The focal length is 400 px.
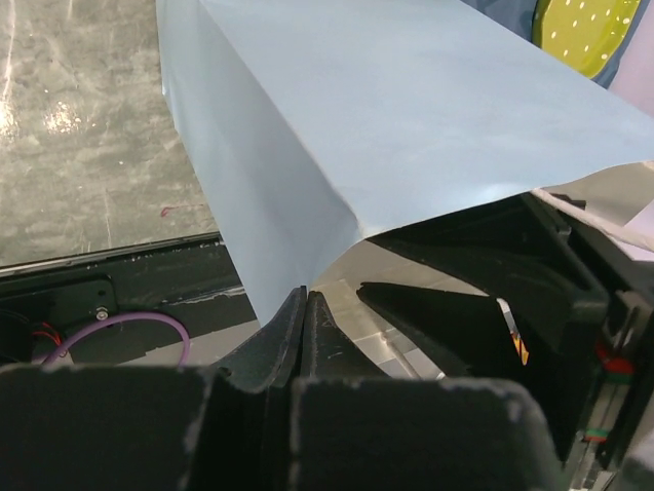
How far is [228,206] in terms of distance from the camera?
0.719 feet

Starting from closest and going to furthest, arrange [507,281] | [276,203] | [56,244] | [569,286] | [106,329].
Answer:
[569,286]
[507,281]
[276,203]
[56,244]
[106,329]

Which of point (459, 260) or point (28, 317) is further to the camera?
point (28, 317)

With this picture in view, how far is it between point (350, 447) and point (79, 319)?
1.398 feet

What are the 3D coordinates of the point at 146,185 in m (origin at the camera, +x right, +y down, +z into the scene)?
(-0.162, -0.054, 0.358)

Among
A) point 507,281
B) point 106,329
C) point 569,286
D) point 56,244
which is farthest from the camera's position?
point 106,329

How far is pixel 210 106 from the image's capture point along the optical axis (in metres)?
0.219

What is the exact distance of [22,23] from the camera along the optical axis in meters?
0.265

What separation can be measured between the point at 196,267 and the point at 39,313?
143 millimetres

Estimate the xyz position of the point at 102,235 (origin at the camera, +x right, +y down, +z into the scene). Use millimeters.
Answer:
(-203, -9, 360)

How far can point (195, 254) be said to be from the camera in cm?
41.4

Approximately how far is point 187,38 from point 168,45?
0.052 metres

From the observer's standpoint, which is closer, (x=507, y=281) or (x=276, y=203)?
(x=507, y=281)

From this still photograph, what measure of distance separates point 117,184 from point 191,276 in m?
0.123

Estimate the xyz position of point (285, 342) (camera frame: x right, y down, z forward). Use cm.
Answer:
(-0.9, 2.2, 9.1)

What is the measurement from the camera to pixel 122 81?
0.309 m

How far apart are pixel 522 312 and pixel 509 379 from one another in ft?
0.137

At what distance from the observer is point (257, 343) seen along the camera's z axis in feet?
0.297

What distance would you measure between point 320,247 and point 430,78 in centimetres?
10.2

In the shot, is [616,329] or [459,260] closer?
[616,329]

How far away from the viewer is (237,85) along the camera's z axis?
7.19 inches

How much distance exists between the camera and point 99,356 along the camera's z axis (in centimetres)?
41.2

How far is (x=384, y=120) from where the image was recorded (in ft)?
0.513
